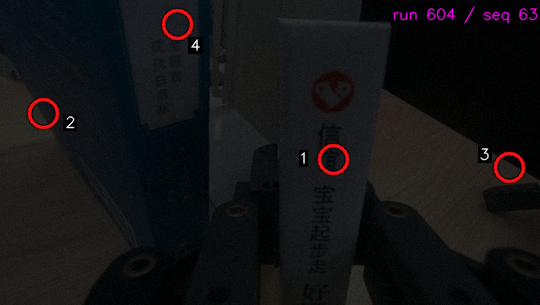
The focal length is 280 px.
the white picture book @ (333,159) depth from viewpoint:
6.0 centimetres
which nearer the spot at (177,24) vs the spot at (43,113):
the spot at (177,24)
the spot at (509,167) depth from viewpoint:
33.0 centimetres
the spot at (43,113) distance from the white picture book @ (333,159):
21.7 centimetres
